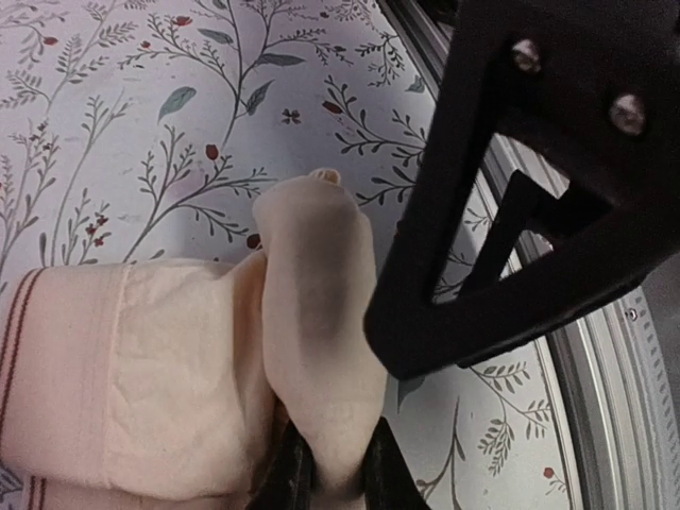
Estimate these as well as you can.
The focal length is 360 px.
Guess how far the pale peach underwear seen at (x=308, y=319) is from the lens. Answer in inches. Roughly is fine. It's about 3 inches away.
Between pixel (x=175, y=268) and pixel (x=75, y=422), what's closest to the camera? Should be pixel (x=75, y=422).
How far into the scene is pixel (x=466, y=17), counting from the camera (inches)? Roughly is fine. 2 inches or so.
